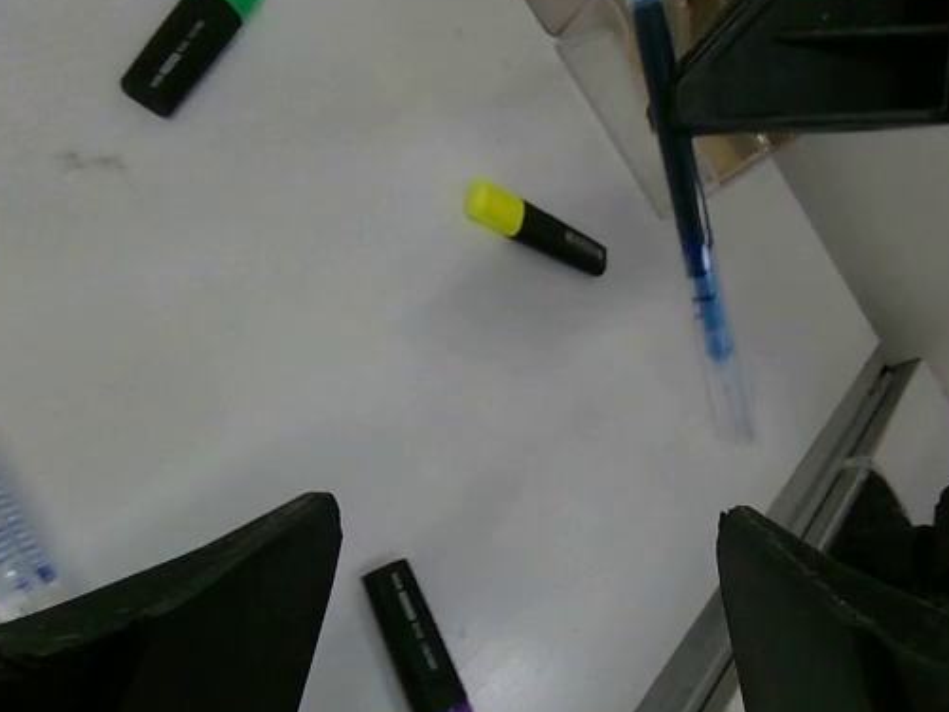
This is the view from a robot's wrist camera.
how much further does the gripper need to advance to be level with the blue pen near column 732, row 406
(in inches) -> Approx. 11.5 inches.
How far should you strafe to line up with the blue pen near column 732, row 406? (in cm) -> That's 13.8 centimetres to the right.
